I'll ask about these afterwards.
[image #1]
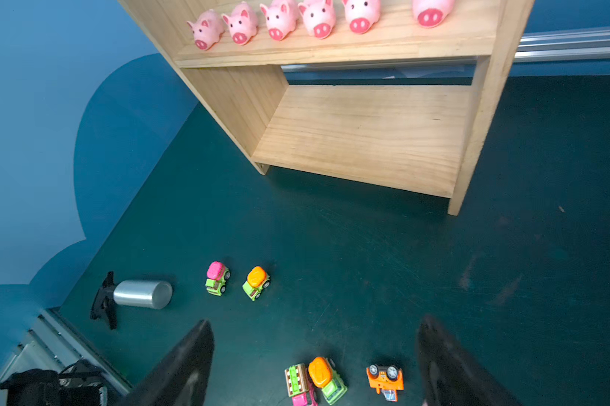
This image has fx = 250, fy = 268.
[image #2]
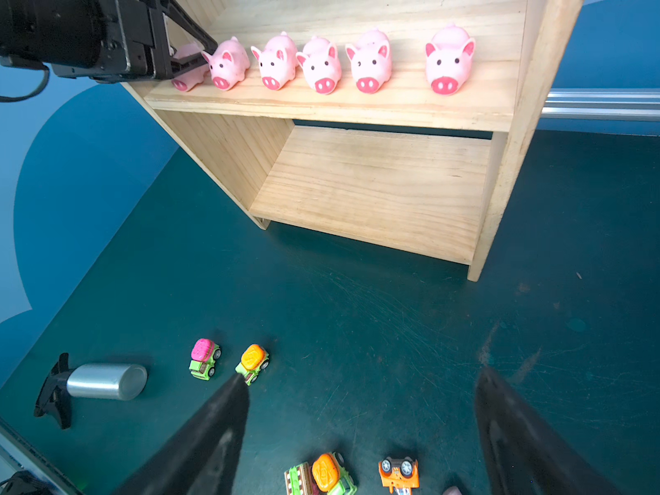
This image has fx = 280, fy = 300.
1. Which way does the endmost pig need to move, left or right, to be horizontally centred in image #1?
Right
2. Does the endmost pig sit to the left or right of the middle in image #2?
Right
